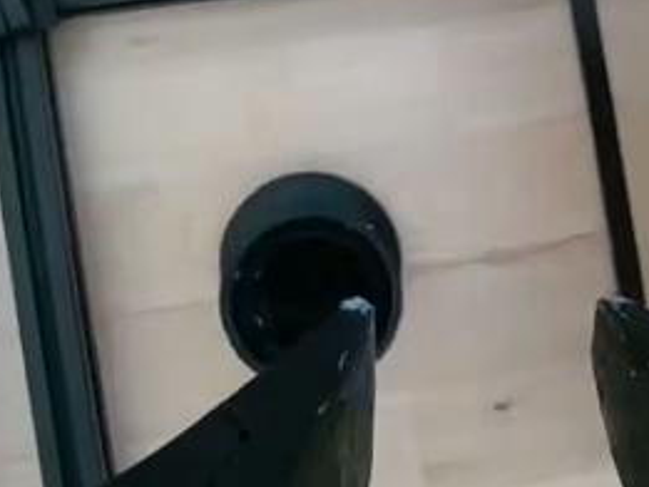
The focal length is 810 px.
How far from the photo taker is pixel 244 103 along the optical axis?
310 millimetres

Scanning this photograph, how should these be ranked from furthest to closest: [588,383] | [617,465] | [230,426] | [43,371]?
[588,383] > [43,371] > [617,465] > [230,426]

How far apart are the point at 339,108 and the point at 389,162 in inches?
1.13

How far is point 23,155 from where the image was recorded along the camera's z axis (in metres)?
0.293

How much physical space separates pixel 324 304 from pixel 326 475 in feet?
0.705

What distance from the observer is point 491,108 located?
313 mm

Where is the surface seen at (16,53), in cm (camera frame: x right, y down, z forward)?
(-10.8, -6.8, 29.2)

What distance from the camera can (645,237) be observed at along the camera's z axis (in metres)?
0.317

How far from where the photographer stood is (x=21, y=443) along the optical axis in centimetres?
30.5

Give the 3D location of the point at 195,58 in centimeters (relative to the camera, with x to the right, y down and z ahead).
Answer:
(-4.9, -7.1, 30.9)

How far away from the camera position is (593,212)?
1.035 ft

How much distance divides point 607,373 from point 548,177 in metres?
0.227

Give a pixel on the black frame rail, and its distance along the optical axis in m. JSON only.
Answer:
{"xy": [48, 219], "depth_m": 0.291}

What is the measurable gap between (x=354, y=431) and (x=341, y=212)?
8.09 inches

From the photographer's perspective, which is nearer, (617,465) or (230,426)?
(230,426)

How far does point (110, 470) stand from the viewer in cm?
30.6

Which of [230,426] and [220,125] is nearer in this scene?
[230,426]

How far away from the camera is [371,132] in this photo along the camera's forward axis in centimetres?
31.2
